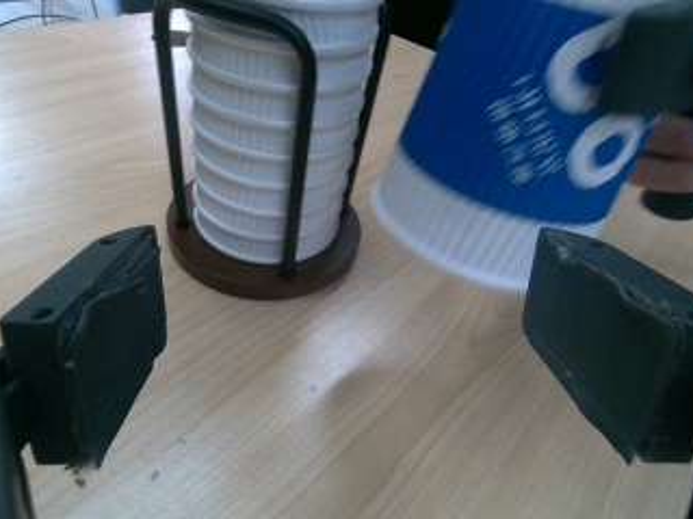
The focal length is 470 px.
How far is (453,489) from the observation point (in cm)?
17.9

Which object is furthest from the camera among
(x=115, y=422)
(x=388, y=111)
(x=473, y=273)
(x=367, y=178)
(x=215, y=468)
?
(x=388, y=111)

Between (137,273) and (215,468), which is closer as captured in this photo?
(137,273)

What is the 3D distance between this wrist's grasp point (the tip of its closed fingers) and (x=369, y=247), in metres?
0.167

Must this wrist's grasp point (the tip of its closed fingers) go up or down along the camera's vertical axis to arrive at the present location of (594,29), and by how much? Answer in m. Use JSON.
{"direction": "up", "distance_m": 0.049}

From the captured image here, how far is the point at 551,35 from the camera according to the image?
115 mm

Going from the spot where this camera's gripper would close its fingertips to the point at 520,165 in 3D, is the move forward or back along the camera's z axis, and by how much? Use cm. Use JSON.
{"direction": "forward", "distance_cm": 2.2}

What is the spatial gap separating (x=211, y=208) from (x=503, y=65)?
5.73 inches

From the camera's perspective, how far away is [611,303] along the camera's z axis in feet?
0.267

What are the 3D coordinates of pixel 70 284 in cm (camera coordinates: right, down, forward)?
(-4.5, 0.4, 7.3)

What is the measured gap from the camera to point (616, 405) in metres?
0.080

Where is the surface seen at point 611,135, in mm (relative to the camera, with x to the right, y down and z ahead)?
(70, -33, 128)

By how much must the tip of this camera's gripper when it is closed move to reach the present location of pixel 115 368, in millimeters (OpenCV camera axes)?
(-37, 23, -30)

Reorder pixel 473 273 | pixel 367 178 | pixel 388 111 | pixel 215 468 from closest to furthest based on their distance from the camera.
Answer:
pixel 473 273
pixel 215 468
pixel 367 178
pixel 388 111

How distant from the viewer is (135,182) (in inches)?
11.10

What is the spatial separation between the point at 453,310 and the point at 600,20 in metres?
0.160

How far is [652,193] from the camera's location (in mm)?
218

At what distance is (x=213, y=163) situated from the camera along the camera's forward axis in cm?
20.4

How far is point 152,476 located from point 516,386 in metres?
0.159

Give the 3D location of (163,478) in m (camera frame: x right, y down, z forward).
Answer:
(-0.065, 0.078, 0.161)

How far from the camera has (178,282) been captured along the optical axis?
22.9 cm

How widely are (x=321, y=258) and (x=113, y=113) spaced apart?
0.216 meters

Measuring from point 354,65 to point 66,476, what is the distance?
18.3 centimetres

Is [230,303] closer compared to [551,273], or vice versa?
[551,273]

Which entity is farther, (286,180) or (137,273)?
(286,180)

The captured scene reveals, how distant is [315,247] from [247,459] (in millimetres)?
107

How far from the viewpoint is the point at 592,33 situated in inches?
4.45
